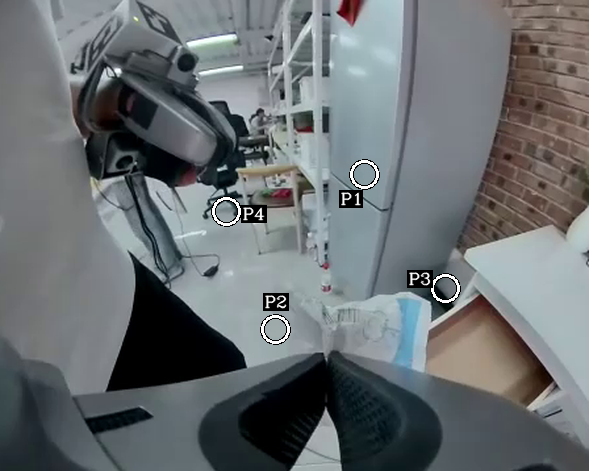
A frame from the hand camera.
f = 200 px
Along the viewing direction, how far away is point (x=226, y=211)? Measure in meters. approximately 2.465 m
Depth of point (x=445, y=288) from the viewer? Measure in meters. approximately 1.028 m
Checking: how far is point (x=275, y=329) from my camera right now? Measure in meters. approximately 1.094 m
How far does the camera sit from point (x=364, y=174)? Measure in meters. approximately 0.732 m
